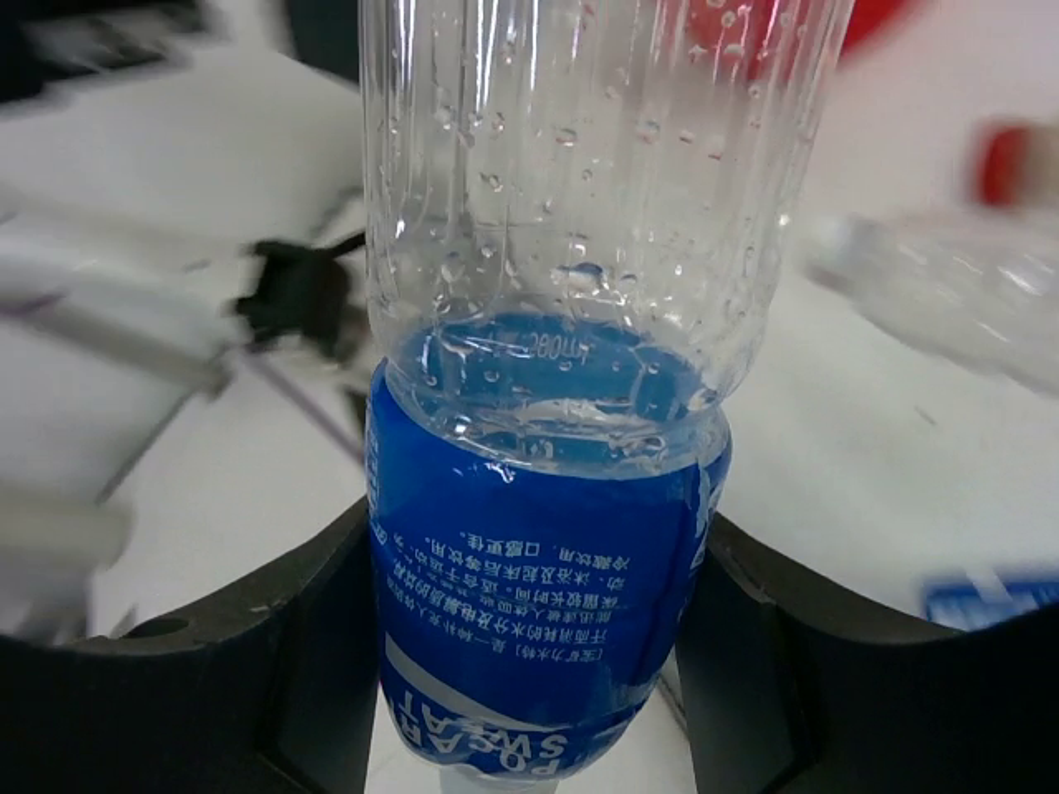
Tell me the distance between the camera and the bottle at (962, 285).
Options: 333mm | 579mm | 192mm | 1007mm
333mm
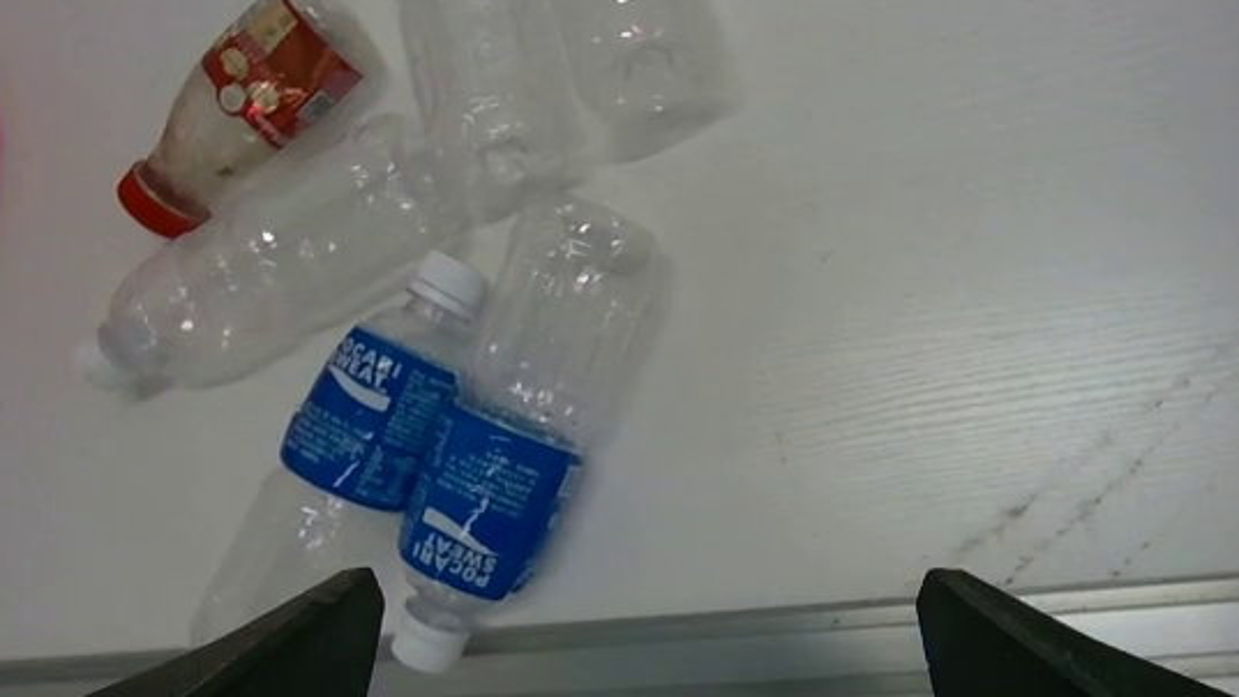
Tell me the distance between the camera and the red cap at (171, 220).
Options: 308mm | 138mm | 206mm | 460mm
460mm
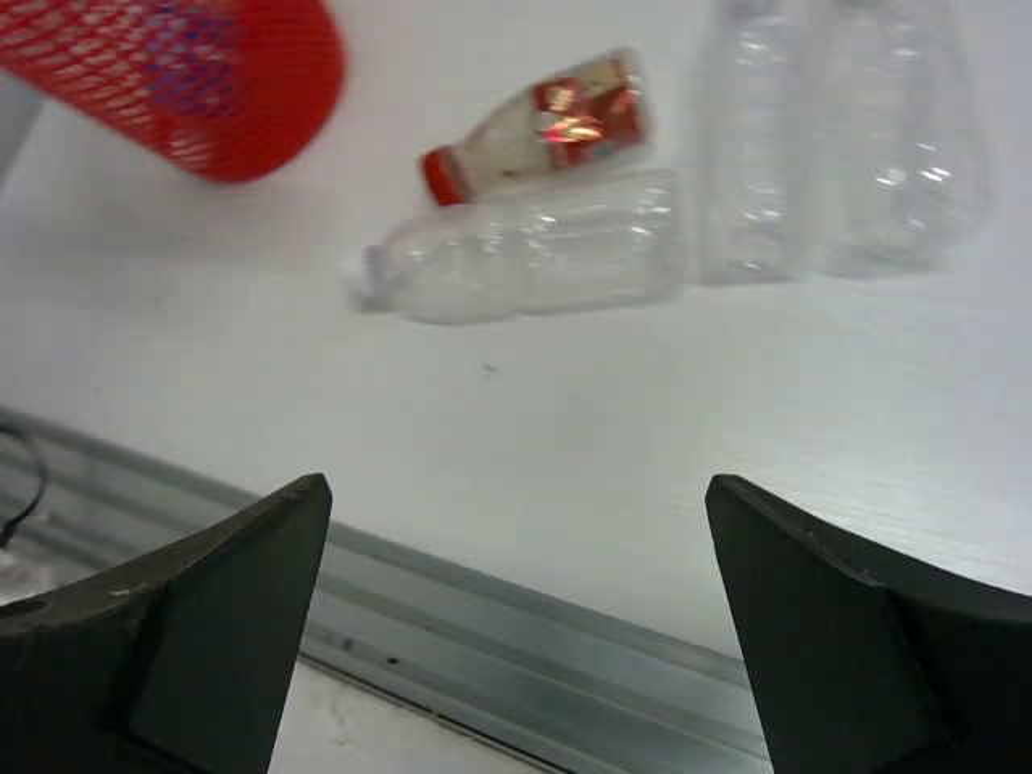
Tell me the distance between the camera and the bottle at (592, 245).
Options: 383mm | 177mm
383mm
